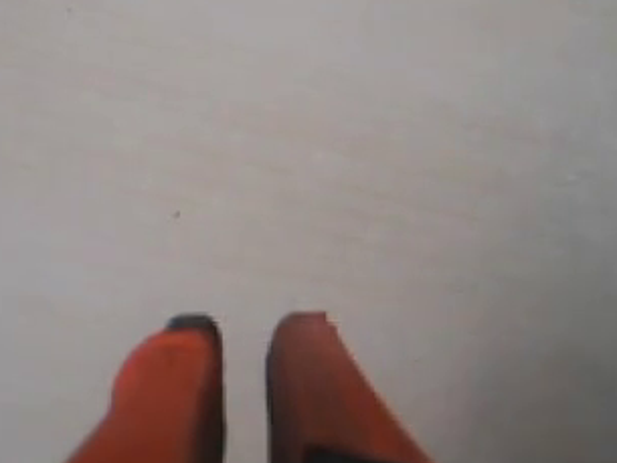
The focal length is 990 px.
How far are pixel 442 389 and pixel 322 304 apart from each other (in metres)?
0.040

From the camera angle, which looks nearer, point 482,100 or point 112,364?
point 112,364

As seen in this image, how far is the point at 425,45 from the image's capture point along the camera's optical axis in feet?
0.890

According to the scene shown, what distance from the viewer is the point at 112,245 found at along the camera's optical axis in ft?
0.788

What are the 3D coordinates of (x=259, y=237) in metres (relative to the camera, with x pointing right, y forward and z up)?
(-0.012, 0.254, -0.002)

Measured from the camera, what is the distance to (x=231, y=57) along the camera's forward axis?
25.1cm

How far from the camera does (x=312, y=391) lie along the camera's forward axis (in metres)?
0.098

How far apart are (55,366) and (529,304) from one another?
5.06 inches

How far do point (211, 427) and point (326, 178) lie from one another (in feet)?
0.526

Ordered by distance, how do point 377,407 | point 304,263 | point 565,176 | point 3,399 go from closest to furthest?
point 377,407
point 3,399
point 304,263
point 565,176

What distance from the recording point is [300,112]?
0.258 meters

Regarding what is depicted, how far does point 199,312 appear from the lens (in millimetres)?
248

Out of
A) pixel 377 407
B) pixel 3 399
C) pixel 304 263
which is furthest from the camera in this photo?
pixel 304 263

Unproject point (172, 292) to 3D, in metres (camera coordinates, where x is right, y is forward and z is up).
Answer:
(-0.033, 0.246, -0.015)

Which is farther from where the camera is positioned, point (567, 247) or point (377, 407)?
point (567, 247)

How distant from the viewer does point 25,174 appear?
9.18 inches

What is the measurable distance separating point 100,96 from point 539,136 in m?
0.124

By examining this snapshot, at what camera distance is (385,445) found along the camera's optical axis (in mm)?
90

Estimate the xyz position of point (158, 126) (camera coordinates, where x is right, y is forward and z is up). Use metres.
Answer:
(-0.037, 0.245, 0.026)

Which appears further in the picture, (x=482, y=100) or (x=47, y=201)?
(x=482, y=100)

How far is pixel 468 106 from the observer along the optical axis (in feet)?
0.905

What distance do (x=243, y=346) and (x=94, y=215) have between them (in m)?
0.050
